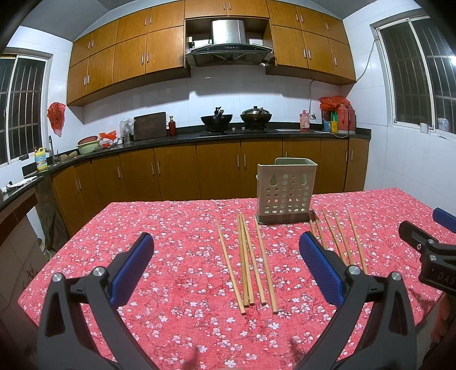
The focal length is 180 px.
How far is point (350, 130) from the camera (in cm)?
166.7
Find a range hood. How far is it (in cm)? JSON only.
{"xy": [228, 48], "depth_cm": 127.6}
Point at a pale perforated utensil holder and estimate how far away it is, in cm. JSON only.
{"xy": [284, 183], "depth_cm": 36.5}
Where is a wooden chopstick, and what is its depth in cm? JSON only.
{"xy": [221, 235], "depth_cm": 36.2}
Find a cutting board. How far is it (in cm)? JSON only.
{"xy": [149, 126], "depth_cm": 182.4}
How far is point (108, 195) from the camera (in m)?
1.53
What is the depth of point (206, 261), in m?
0.29
